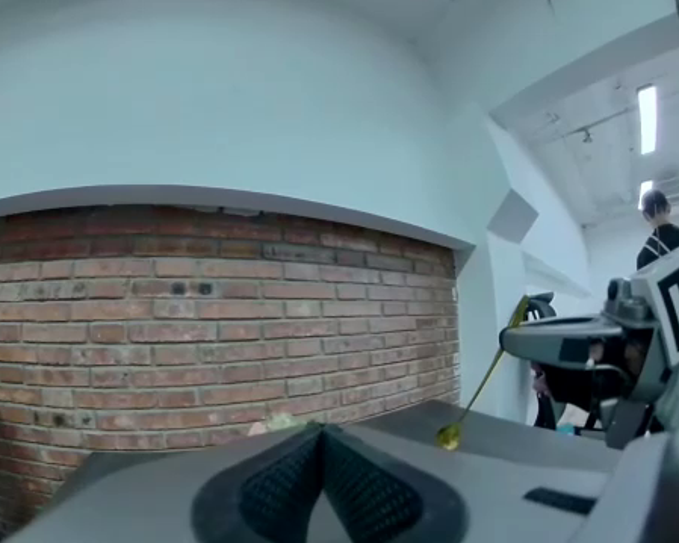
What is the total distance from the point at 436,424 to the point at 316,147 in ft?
3.06

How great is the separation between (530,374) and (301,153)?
56.34 inches

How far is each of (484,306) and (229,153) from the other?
3.594ft

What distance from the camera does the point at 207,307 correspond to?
549 millimetres

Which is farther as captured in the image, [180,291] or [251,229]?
[251,229]

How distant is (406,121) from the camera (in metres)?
0.94

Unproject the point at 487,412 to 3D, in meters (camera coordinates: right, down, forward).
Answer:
(0.680, 0.599, 0.805)

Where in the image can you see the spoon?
(477, 389)

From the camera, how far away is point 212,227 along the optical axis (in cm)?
60.4

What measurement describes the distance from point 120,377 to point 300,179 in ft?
2.33

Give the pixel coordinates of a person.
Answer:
(666, 236)

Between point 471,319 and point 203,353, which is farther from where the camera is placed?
point 471,319

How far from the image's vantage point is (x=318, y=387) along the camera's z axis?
2.083ft

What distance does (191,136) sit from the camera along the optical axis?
0.50 metres

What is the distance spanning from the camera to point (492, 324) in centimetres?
87.9

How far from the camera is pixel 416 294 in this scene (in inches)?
36.16

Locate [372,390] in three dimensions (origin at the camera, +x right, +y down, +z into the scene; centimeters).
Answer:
(12.2, 41.3, 72.2)

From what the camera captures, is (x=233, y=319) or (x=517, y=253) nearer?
(x=233, y=319)

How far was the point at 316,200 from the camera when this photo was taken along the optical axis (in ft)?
2.04
